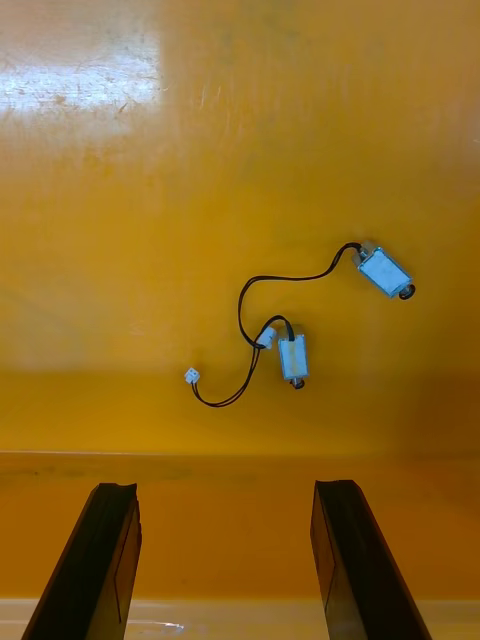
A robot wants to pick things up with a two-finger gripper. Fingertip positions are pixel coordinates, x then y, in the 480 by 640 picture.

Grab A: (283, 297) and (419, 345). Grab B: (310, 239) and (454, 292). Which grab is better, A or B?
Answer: B

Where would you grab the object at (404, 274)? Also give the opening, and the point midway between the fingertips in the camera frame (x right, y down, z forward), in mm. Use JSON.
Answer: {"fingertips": [[349, 300], [418, 240]], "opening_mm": 34, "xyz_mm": [60, -15, 154]}

